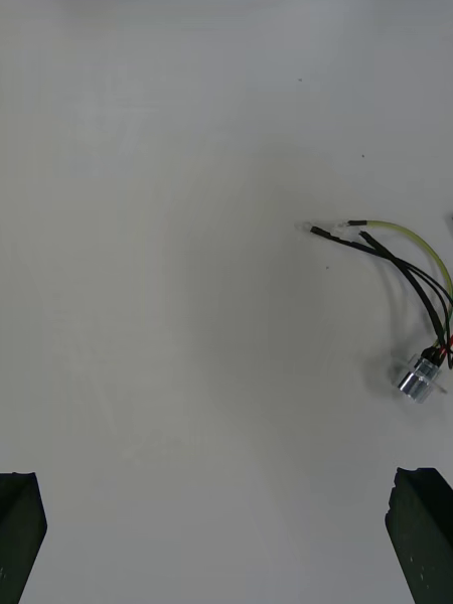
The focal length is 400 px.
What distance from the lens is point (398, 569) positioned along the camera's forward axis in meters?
0.284

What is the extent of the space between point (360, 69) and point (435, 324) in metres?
0.250

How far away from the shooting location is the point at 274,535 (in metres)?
0.285

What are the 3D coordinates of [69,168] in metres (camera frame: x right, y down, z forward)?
(-0.133, -0.114, 0.336)

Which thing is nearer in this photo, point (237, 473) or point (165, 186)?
point (237, 473)

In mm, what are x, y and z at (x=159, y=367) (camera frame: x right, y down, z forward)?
(-52, 51, 305)

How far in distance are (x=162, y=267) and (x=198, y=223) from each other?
1.89 inches

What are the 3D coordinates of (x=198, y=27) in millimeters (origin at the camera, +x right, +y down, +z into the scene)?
(-26, -261, 374)

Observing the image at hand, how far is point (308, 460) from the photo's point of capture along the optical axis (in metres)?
0.297

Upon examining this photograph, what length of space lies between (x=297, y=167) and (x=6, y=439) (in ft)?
1.052

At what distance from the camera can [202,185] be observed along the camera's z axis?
0.340 meters

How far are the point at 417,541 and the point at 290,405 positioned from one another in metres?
0.216

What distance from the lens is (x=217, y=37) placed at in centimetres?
37.3

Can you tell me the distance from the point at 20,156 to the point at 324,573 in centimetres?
40.9

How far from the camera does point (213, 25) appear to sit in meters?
0.376

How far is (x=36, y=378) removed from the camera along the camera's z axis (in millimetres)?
298

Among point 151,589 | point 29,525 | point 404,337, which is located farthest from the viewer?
point 404,337

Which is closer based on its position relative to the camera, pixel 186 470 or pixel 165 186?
pixel 186 470

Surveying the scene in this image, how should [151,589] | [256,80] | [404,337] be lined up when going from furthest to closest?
[256,80] → [404,337] → [151,589]

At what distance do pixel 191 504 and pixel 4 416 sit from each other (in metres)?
0.154

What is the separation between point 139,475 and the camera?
0.288 m

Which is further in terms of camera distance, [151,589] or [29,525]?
[151,589]

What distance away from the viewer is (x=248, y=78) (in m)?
0.365
